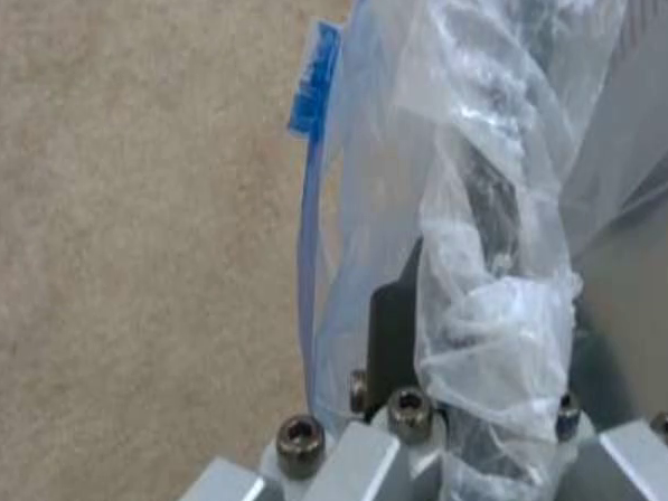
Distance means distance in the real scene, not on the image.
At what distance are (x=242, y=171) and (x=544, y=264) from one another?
1.362 feet

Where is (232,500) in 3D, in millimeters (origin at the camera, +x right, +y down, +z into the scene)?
(-15, 28, 82)

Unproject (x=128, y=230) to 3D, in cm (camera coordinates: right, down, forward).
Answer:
(-16.5, -1.1, 46.3)

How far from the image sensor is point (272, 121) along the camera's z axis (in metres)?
0.522

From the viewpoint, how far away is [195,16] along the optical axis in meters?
0.564

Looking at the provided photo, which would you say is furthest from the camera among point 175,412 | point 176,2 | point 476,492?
point 176,2

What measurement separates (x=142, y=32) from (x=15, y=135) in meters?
0.134

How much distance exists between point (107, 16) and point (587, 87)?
54.4 cm

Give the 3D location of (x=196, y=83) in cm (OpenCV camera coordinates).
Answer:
(-12.7, -11.7, 53.3)

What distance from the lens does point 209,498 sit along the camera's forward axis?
0.269ft

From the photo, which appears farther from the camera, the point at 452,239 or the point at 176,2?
the point at 176,2

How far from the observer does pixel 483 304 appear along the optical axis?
9.9 cm

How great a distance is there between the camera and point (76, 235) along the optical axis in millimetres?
459

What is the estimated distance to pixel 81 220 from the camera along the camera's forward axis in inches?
18.25

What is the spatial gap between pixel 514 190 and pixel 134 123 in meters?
0.460

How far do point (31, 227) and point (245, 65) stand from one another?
0.700 feet

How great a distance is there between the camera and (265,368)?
435mm

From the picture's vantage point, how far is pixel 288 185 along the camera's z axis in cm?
49.6

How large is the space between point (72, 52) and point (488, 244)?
1.732 feet

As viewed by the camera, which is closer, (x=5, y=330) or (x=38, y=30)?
(x=5, y=330)

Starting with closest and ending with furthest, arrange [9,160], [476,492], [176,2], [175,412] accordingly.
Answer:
[476,492], [175,412], [9,160], [176,2]

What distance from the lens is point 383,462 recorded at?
0.083 meters

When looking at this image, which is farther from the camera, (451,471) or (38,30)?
(38,30)
